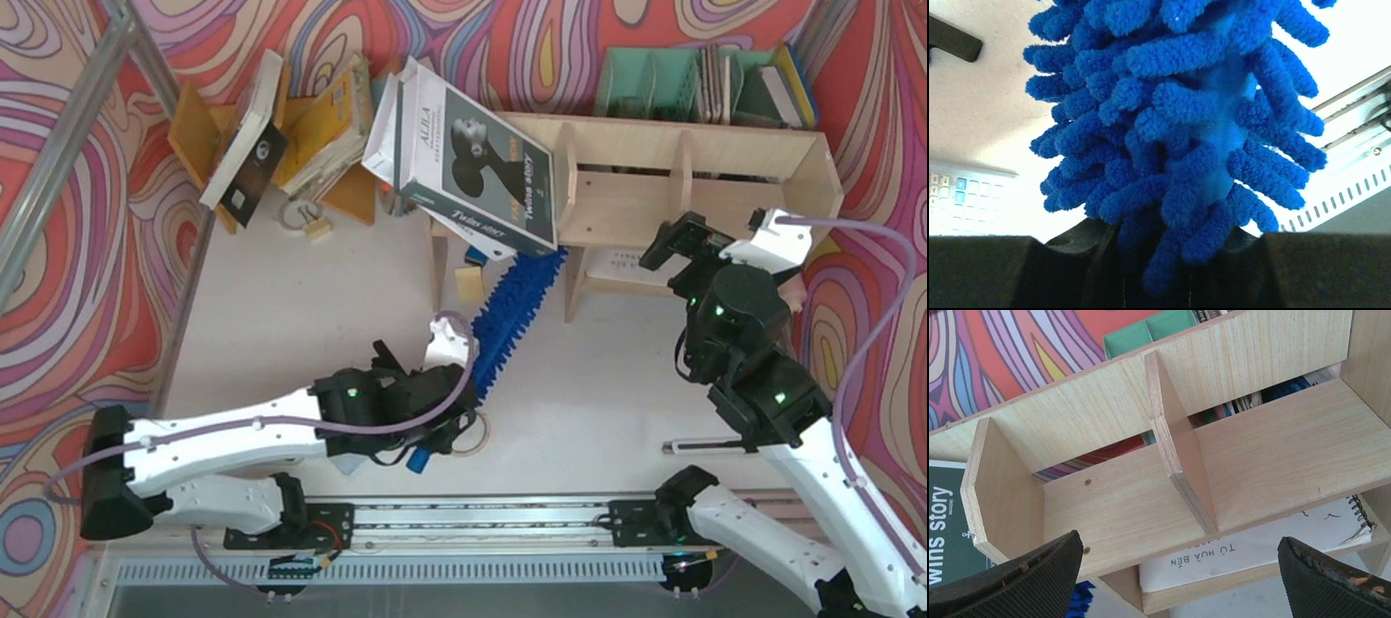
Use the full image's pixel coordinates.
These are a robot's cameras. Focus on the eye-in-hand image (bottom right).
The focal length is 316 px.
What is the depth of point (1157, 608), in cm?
39.8
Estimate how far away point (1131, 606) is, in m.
0.376
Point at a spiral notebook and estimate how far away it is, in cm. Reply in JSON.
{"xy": [1263, 545], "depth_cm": 38.3}
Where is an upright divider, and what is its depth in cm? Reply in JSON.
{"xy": [1180, 461], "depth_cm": 22.3}
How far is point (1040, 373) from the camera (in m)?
0.592
